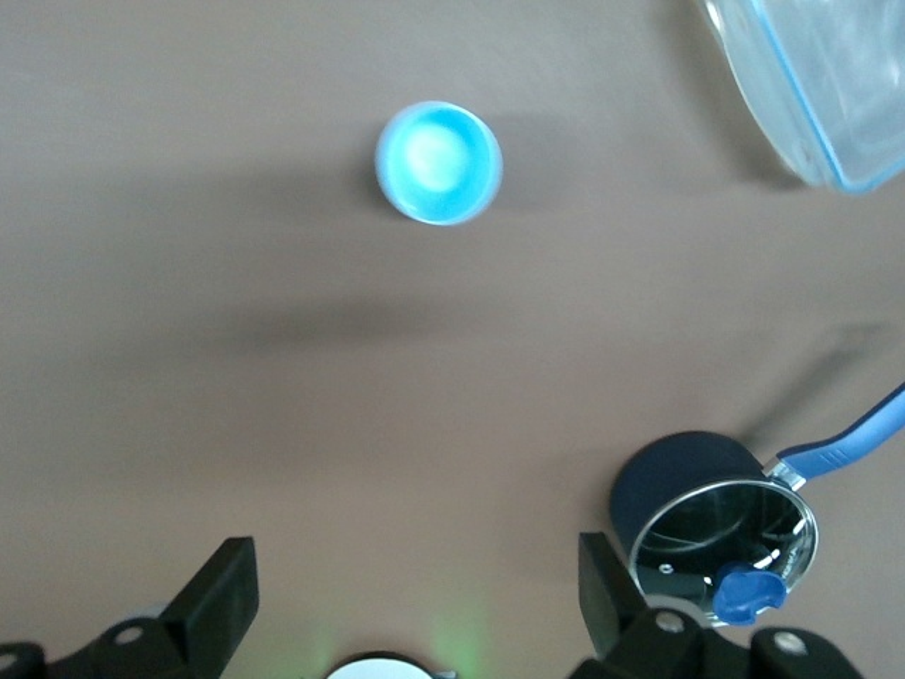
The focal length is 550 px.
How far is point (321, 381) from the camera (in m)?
0.501
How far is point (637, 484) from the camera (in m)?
0.513
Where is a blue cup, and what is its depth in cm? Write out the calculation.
Position in the image: (439, 159)
Opposite edges: (438, 102), (438, 225)
Apparent size = 225 − 102 = 123 px
Physical size ≈ 8.5 cm
Distance = focal length × physical size / apparent size = 550 × 8.5 / 123 = 38.0 cm
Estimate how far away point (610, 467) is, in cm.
54.7
